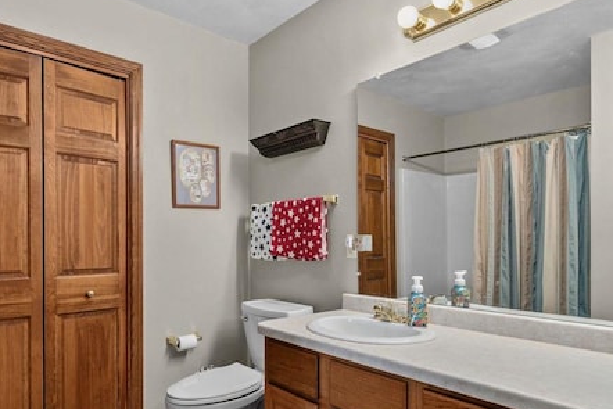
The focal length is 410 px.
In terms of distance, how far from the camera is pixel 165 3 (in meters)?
2.35

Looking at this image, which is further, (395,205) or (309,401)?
(395,205)

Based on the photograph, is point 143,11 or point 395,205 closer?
point 395,205

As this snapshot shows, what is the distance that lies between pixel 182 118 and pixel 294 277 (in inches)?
46.2

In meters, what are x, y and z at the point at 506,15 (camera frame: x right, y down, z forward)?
(0.73, -0.69, 1.64)

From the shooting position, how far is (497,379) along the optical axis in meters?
1.02

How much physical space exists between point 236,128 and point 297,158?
57 cm

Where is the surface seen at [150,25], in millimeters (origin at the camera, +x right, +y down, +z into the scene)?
(-902, -1019, 2401)

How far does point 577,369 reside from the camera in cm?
112

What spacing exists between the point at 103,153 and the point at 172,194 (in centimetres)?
44

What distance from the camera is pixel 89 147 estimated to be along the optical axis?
6.98ft

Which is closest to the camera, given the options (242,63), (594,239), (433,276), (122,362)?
(594,239)

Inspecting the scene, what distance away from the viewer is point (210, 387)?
6.39 feet

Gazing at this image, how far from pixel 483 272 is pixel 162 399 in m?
1.87

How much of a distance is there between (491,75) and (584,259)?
2.50ft

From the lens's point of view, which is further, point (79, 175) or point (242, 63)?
point (242, 63)

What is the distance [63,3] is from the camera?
208 cm

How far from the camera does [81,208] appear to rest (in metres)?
2.08

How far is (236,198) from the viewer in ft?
8.94

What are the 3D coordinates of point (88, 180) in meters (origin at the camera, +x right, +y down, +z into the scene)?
(-1.15, -0.12, 2.12)

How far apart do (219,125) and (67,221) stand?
3.59ft

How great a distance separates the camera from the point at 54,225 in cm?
198

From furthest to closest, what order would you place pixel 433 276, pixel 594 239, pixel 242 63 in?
pixel 242 63
pixel 433 276
pixel 594 239
